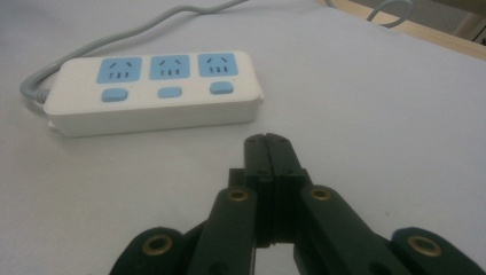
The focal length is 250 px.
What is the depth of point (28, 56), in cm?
26.3
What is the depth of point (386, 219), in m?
0.18
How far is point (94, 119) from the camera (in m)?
0.19
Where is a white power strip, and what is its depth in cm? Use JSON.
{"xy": [117, 94], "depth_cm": 19.2}
